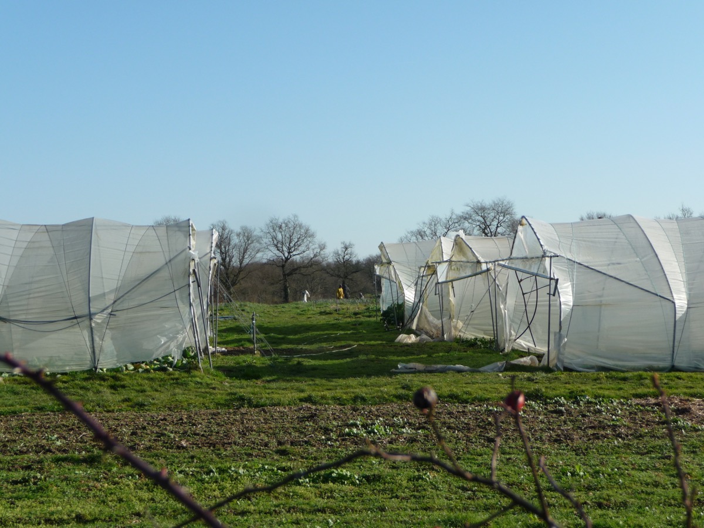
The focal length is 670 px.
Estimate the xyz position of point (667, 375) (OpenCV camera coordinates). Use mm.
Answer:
(6811, 2409, 14516)

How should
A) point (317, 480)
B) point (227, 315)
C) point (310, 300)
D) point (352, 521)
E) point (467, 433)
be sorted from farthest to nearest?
1. point (310, 300)
2. point (227, 315)
3. point (467, 433)
4. point (317, 480)
5. point (352, 521)

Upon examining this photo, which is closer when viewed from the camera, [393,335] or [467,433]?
[467,433]

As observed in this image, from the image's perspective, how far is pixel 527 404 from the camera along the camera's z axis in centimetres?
1111

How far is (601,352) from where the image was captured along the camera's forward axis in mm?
16000

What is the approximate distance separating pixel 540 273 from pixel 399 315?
11870mm

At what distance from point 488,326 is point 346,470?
17132 mm

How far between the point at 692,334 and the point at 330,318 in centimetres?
2037

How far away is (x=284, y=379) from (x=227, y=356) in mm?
4109

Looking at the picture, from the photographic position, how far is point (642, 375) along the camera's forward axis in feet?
47.1

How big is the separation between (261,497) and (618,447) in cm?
452

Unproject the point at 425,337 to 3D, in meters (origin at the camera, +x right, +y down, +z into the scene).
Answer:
(2.54, 2.54, 23.41)

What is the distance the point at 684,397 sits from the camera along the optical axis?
38.0 feet

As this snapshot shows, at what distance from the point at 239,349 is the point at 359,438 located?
510 inches

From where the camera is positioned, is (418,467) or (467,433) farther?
(467,433)

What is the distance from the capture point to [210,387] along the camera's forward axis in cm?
1402

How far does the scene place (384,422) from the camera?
9898mm

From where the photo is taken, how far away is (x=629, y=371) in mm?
15352

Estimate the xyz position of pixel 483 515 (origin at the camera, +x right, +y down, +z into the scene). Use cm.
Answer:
(117, 224, 599)

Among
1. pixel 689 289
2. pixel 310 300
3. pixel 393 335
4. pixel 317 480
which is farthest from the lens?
pixel 310 300

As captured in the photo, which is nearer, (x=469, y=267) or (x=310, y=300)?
(x=469, y=267)

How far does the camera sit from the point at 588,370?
1566 cm

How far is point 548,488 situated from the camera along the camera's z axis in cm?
675
